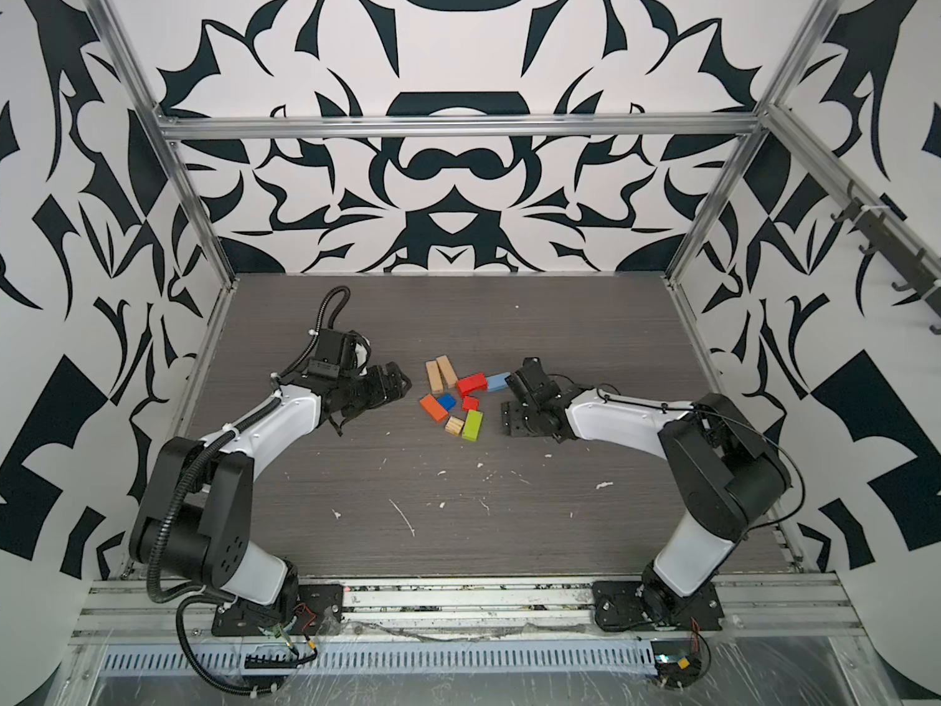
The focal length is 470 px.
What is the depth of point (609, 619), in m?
0.738
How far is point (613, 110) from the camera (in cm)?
95.2
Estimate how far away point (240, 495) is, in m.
0.464
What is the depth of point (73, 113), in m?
0.752
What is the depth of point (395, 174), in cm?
106.0
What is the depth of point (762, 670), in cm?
70.2
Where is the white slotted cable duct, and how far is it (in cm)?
(516, 655), 71.9 cm
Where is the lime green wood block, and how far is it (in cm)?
(473, 420), 95.6 cm
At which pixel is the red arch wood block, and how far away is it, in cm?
(473, 383), 99.9 cm
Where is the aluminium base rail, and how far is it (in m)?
(379, 608), 0.763 m
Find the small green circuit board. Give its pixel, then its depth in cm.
(677, 665), 71.2 cm
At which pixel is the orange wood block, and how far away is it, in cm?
(428, 402), 99.5 cm
